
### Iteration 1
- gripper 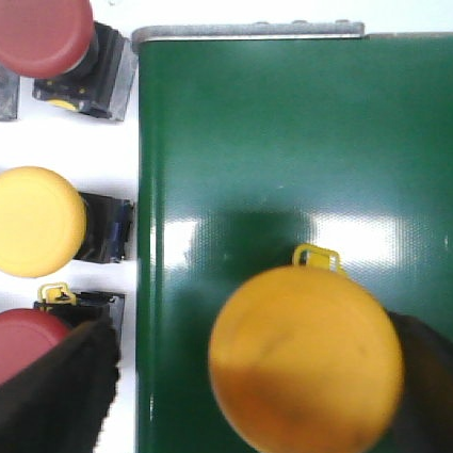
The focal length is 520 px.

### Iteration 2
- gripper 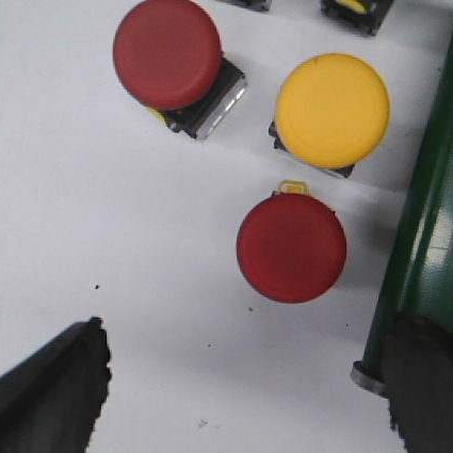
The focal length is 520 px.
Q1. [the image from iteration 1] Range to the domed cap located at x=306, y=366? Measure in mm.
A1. about 107 mm

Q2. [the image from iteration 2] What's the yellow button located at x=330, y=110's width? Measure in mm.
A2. about 38 mm

